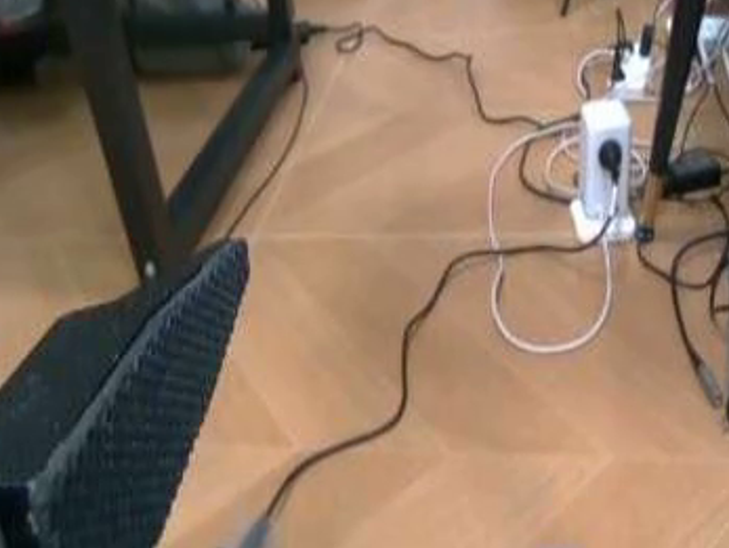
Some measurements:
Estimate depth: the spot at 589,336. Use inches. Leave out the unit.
36.8

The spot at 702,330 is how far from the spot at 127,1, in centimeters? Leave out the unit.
142.1

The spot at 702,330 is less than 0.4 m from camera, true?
No

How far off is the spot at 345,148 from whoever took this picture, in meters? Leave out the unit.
1.428

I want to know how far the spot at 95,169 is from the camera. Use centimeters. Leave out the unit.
151.3

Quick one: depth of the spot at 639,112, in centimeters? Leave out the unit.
135.0

